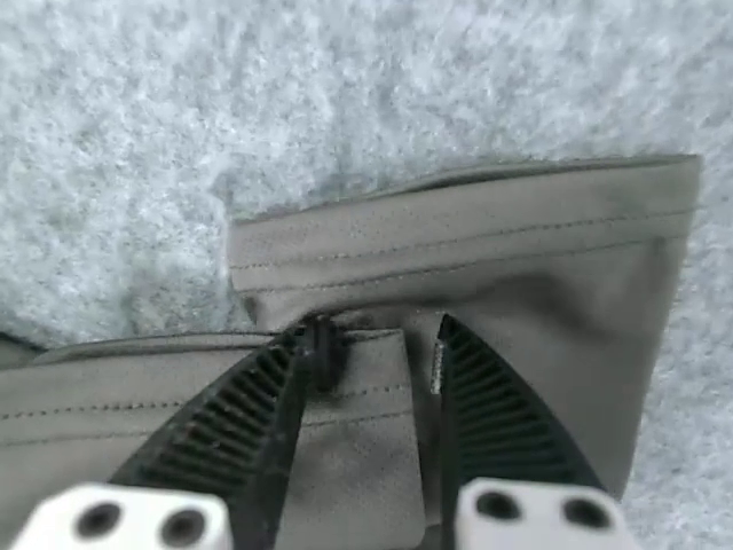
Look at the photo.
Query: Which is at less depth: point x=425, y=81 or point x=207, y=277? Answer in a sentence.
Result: In the comparison between point x=425, y=81 and point x=207, y=277, the closer to the camera is point x=425, y=81.
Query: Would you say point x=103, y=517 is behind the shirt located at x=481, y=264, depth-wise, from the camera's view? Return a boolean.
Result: False
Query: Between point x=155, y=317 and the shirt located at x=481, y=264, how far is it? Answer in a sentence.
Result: The Euclidean distance from the shirt located at x=481, y=264 to point x=155, y=317 measures 3.5 inches.
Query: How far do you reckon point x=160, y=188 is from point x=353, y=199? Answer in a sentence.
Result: Measured point to point, point x=160, y=188 and point x=353, y=199 are 1.8 inches apart.
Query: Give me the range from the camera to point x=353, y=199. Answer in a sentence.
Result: The camera's distance to point x=353, y=199 comes out to 4.9 inches.
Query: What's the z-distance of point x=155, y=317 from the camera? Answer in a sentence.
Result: Point x=155, y=317 has a depth from the camera of 5.6 inches.
